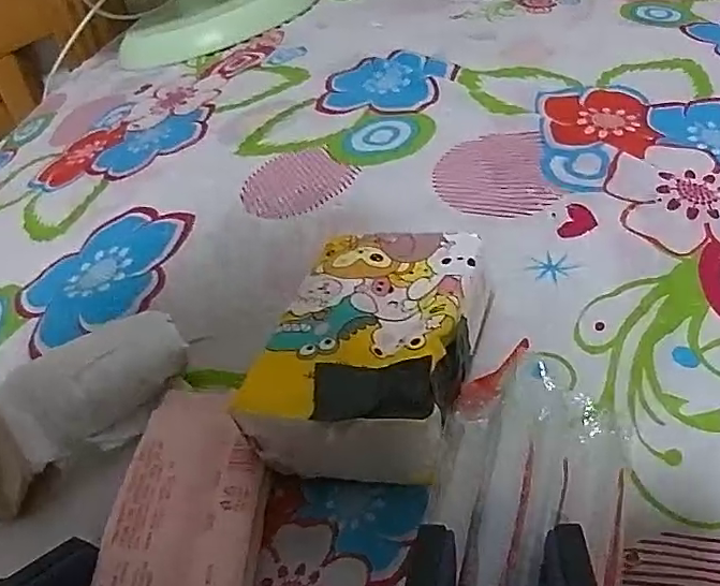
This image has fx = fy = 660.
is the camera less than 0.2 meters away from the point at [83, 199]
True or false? false
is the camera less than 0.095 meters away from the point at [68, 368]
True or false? false
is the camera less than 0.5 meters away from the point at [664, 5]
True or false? true
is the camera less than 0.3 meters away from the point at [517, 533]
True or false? true
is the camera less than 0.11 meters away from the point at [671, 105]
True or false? false
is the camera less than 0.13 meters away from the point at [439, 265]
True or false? false
